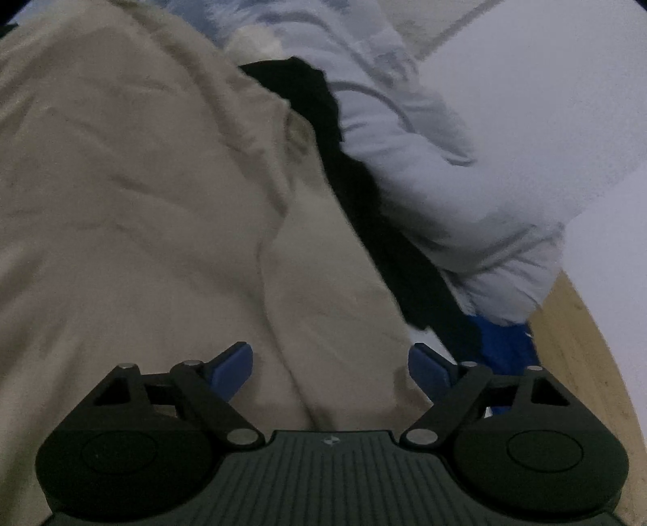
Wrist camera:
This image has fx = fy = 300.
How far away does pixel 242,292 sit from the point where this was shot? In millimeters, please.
approximately 160mm

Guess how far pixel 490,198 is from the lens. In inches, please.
approximately 20in

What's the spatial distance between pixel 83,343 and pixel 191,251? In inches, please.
approximately 3in

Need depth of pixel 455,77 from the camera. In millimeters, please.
approximately 768mm

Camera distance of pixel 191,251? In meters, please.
approximately 0.14m

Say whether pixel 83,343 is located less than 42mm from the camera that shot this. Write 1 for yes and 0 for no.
0

